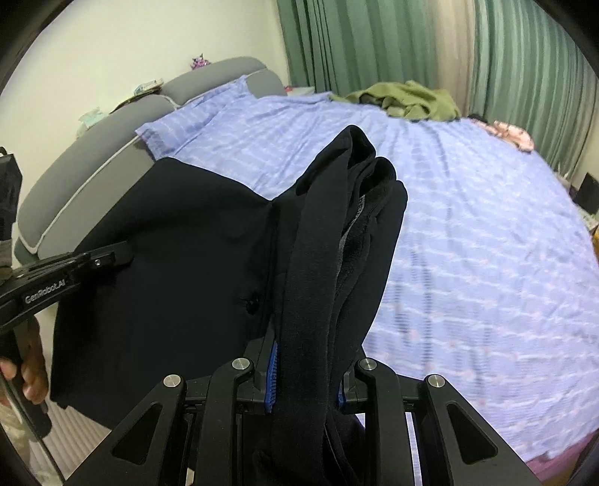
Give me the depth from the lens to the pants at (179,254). 16.8 cm.
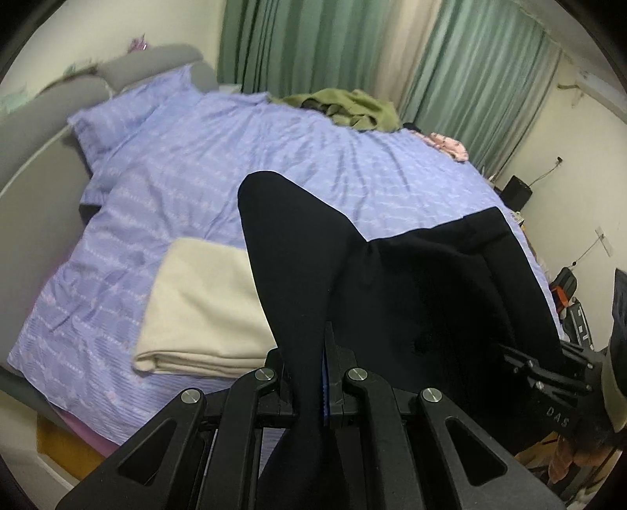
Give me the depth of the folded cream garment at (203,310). 36.7 cm.
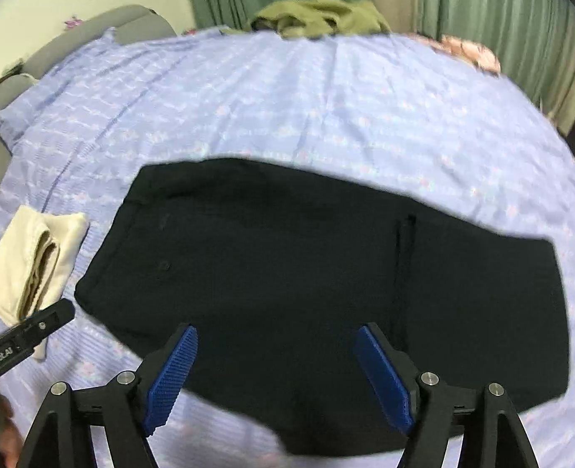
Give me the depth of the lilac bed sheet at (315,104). 41.2 cm.
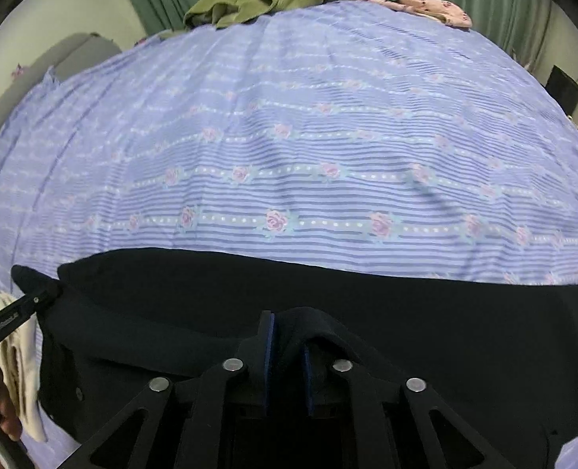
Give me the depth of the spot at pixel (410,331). 13.7 cm.
